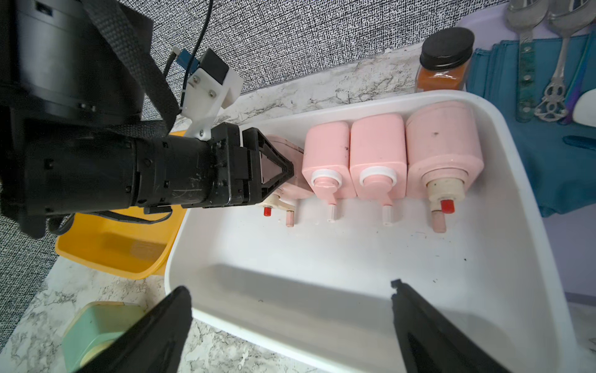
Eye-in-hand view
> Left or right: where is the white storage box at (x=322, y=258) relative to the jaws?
right
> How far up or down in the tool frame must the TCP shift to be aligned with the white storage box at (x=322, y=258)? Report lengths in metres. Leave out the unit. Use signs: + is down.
0.112
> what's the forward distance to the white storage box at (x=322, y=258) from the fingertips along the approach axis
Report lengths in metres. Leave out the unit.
0.133
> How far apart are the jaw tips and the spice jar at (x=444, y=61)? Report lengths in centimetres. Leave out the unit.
24.5
